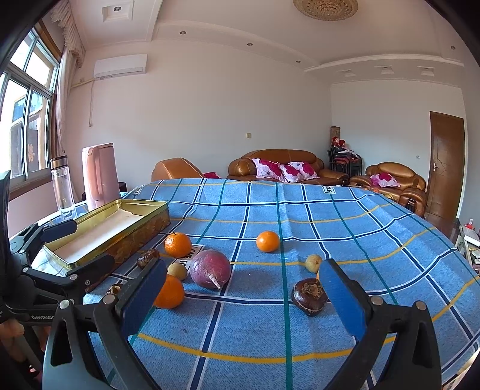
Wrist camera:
To be in the horizontal centre of the wrist-camera image, the pink jug would need to be nudged to the right.
Horizontal move in the image needed to bring the purple round fruit @ (x=210, y=270) to the pink jug: left.
In this photo, the way the orange @ (x=177, y=243) must go, left or right, to reach the pink jug is left.
To place the gold tin tray @ (x=125, y=243) at the purple round fruit @ (x=210, y=270), the robot would have to move it horizontally to the right in the image.
The vertical direction in the picture that takes the purple round fruit @ (x=210, y=270) to the pink jug is up.
